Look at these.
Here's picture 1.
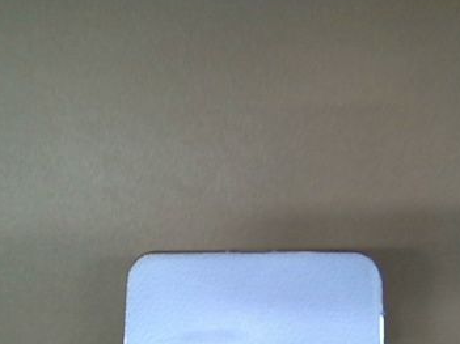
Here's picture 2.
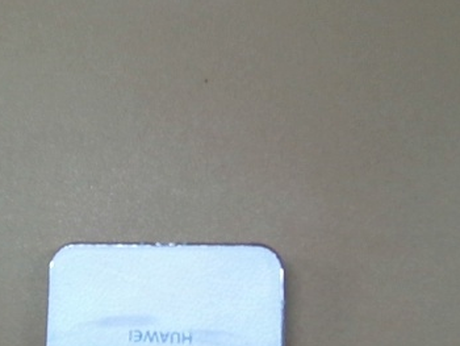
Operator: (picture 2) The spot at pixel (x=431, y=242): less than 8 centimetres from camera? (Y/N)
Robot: N
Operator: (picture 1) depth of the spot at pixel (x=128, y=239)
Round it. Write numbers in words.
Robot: Nineteen centimetres
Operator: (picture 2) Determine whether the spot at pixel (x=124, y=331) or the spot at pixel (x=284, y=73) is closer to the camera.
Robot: The spot at pixel (x=124, y=331)
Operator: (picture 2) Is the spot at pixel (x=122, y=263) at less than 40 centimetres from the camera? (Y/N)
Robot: Y
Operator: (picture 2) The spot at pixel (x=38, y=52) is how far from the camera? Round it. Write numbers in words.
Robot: Nineteen centimetres
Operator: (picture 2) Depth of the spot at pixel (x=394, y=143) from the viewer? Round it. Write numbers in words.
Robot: Nineteen centimetres
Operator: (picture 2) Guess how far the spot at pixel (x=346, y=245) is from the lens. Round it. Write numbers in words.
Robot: Eighteen centimetres
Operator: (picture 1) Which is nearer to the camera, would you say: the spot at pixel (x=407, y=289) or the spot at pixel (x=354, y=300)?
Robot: The spot at pixel (x=354, y=300)
